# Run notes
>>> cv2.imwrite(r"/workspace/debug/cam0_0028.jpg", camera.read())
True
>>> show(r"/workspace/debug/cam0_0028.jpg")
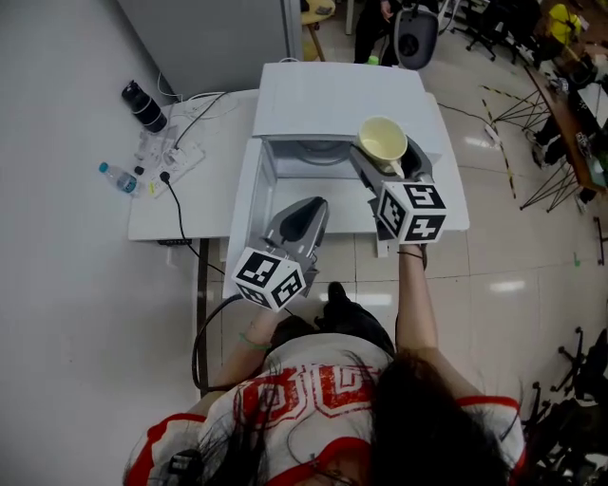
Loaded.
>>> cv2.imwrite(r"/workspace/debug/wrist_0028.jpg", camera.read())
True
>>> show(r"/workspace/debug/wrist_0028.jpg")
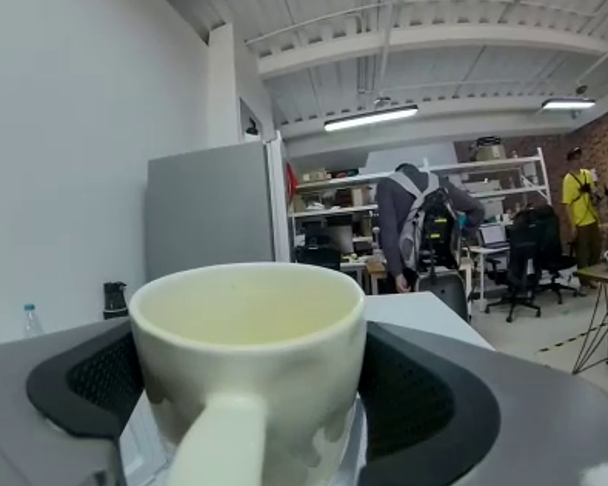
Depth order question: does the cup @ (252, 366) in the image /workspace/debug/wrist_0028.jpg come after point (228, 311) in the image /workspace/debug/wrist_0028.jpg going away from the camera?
no

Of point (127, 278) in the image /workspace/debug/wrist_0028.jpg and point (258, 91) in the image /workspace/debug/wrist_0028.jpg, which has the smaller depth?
point (127, 278) in the image /workspace/debug/wrist_0028.jpg

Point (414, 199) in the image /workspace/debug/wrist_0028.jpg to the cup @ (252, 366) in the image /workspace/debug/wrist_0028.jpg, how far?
about 1.347 meters

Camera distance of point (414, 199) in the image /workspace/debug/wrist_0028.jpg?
about 1.225 meters

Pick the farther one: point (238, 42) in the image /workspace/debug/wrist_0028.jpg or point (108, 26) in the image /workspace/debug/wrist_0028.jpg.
point (238, 42) in the image /workspace/debug/wrist_0028.jpg

